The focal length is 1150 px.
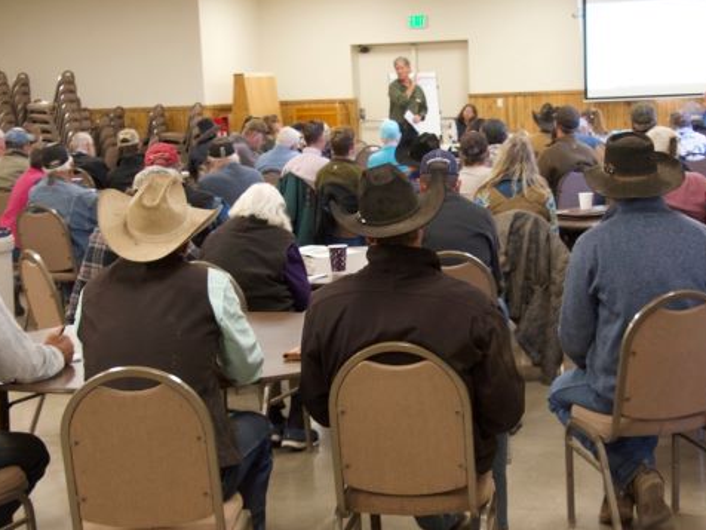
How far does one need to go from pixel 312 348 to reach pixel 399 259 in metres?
0.35

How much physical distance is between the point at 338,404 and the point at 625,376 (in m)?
0.99

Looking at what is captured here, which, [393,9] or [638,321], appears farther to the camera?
[393,9]

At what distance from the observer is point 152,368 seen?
3.04m

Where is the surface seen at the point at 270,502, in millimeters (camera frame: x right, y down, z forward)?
(-322, 931, 4530)

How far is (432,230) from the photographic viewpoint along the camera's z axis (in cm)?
503

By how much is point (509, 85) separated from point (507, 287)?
12311 mm

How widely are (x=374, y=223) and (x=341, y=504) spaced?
777 mm

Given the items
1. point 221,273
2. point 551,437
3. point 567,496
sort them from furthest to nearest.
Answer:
point 551,437
point 567,496
point 221,273

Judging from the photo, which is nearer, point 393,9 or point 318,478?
point 318,478

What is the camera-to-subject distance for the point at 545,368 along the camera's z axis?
544 centimetres

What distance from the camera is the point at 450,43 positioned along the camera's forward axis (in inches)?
691

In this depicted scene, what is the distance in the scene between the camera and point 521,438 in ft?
16.8

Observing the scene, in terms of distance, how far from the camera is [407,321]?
305 cm

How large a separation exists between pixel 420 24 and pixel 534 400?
12501mm

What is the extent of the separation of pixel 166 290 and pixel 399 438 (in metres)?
0.77

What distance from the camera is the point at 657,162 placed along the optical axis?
12.4 feet

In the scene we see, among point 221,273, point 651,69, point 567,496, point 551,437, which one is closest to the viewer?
point 221,273

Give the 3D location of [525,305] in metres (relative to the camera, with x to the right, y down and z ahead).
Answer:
(0.81, 0.19, 5.36)

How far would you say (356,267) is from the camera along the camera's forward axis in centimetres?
531

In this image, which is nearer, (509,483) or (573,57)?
(509,483)

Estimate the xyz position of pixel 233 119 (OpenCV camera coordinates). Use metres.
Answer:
(-1.70, -2.07, 16.67)

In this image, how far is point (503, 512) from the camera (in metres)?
3.77
